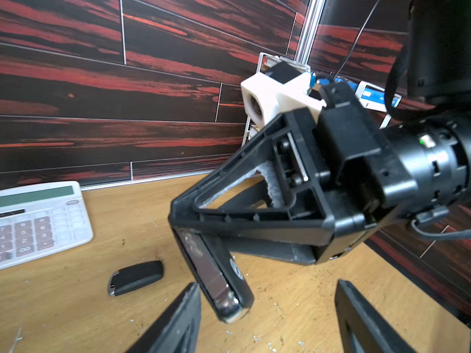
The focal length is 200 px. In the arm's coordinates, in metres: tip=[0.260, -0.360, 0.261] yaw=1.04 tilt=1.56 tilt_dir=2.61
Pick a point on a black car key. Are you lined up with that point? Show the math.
Black car key: pixel (220, 274)
Where the gripper would land if lowered straight down: below the image
Offset right in the image ≈ -0.023 m
Offset up in the image ≈ 0.003 m
Image right, in the arm's axes = (cos(yaw), sin(yaw)) = (cos(1.04), sin(1.04)) = (0.506, 0.862)
Image up, in the arm's axes = (-sin(yaw), cos(yaw)) = (-0.862, 0.506)
Move = offset right · image right + offset up · image up = -0.023 · (0.506, 0.862) + 0.003 · (-0.862, 0.506) = (-0.014, -0.018) m
Target = tip + move = (0.260, -0.360) + (-0.014, -0.018) = (0.246, -0.378) m
Distance to move = √((-0.014)² + (-0.018)²) = 0.023 m
Lined up (within 0.02 m)? 0.023 ≥ 0.02, so no
